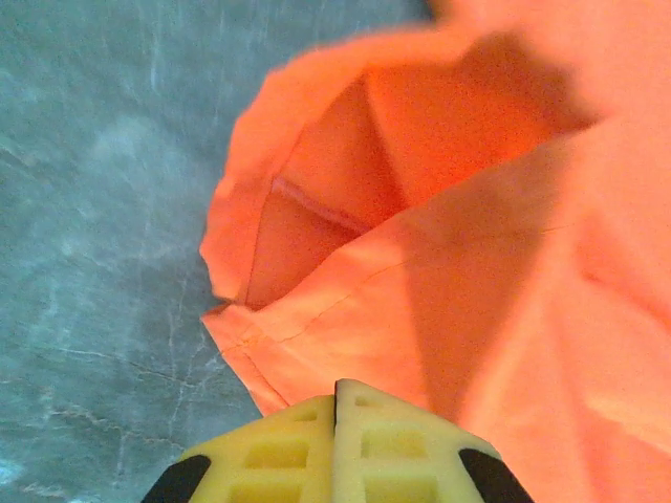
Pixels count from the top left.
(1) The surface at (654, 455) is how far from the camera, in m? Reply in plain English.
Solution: From where the picture was taken, the surface at (654, 455) is about 0.199m away.
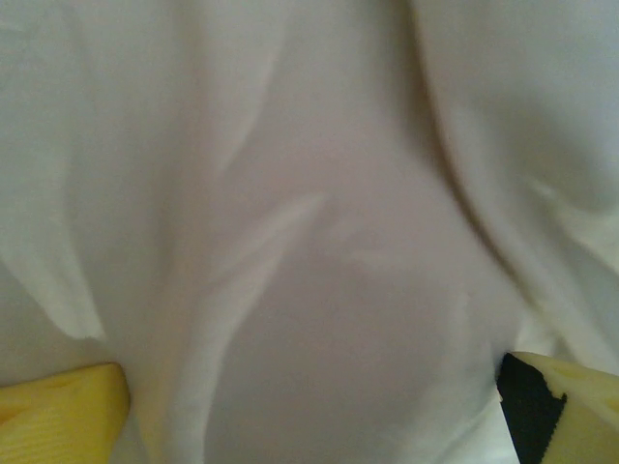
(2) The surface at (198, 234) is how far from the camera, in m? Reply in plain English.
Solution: From where the picture was taken, the surface at (198, 234) is about 0.099m away.
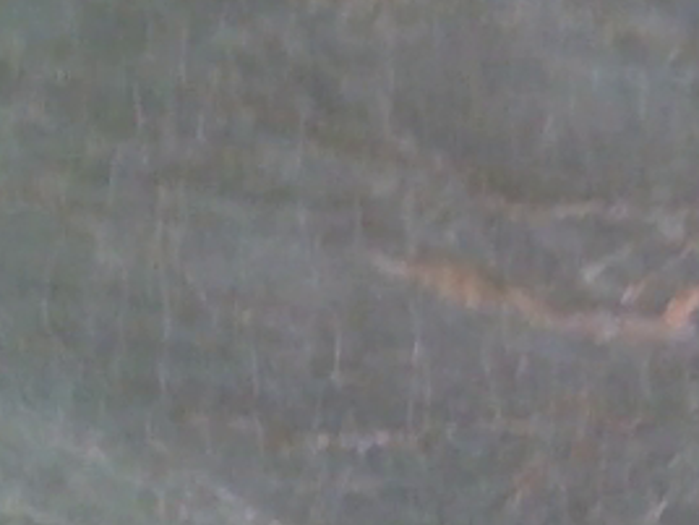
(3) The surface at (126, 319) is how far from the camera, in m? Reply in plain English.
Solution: From where the picture was taken, the surface at (126, 319) is about 0.252m away.
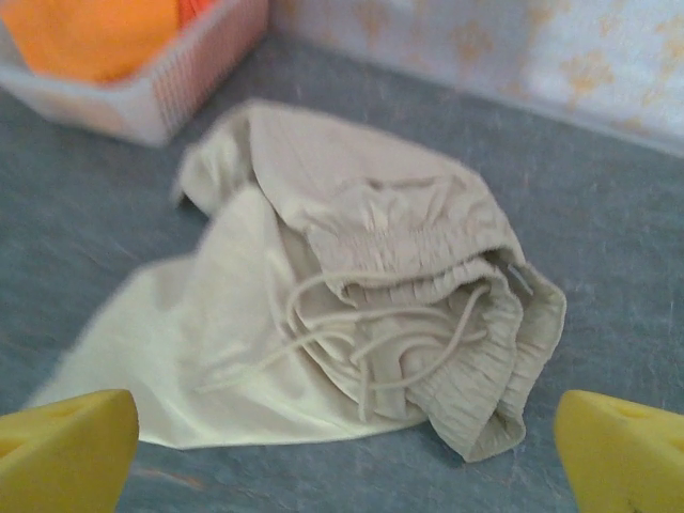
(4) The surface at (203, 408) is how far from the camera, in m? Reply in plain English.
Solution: From where the picture was taken, the surface at (203, 408) is about 0.306m away.
